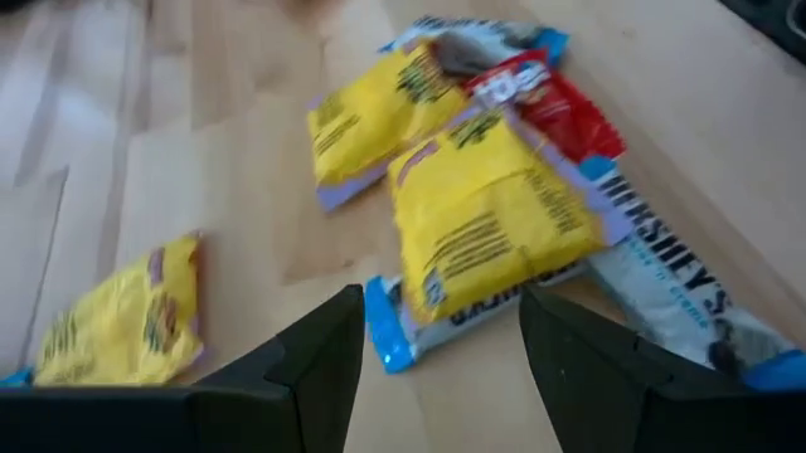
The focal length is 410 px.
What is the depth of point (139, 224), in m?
0.215
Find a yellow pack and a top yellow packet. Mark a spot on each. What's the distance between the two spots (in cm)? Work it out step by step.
Yellow pack: pixel (382, 113), depth ≈ 17.5 cm
Top yellow packet: pixel (501, 214), depth ≈ 12.8 cm
Offset in the image plane ≈ 6.0 cm
Depth offset = 17.5 - 12.8 = 4.7 cm
Straight-line distance = √(offset in the image plane² + depth offset²) = √(6.0² + 4.7²) = 7.6 cm
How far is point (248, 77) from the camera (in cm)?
25.3
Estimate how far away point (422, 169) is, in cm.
15.6
